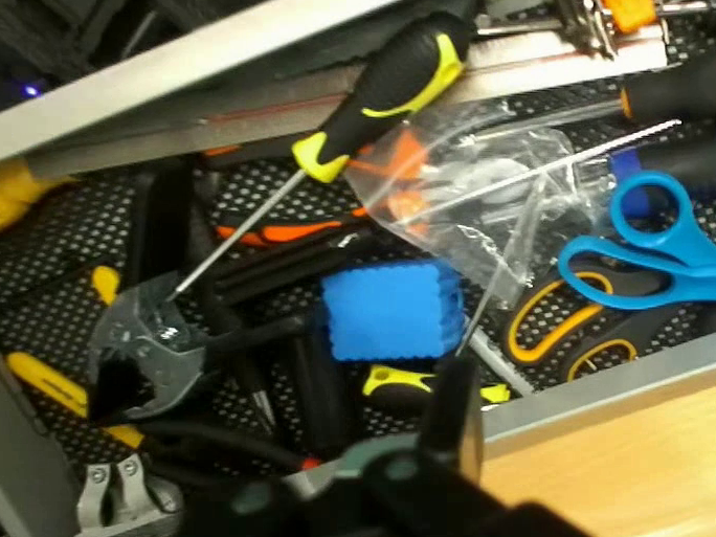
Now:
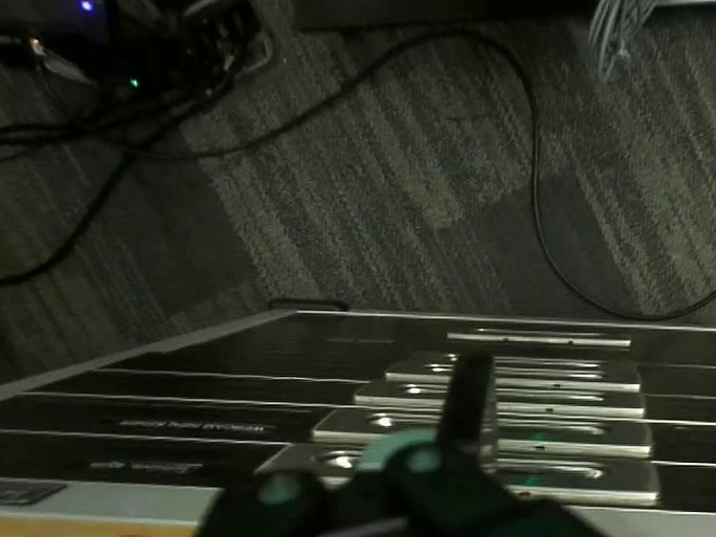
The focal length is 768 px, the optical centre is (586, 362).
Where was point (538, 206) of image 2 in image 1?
hidden
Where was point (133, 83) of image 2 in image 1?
hidden
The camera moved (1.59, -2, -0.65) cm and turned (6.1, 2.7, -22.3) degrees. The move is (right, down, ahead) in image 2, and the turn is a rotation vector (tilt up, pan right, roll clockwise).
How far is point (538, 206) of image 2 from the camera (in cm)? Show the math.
In image 1: hidden, so can't triangulate
Estimated depth: about 120.6 cm
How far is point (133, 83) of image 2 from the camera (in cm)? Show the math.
In image 1: hidden, so can't triangulate
Estimated depth: about 121.0 cm
